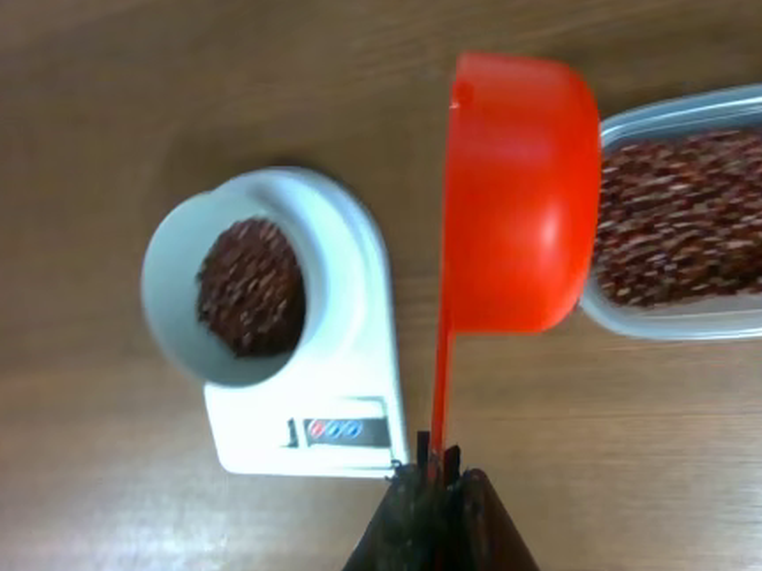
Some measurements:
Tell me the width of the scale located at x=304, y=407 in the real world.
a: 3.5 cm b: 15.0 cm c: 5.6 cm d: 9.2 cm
b: 15.0 cm

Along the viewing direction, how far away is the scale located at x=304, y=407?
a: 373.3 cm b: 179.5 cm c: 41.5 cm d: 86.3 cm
c: 41.5 cm

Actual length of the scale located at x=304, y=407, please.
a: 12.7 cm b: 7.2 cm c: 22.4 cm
c: 22.4 cm

